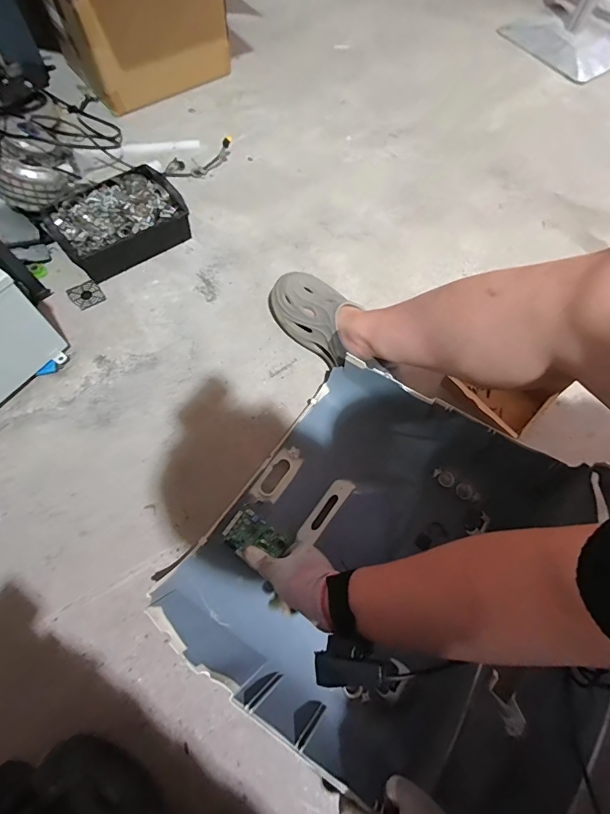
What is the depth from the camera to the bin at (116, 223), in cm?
87.6
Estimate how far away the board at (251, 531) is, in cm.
63.4
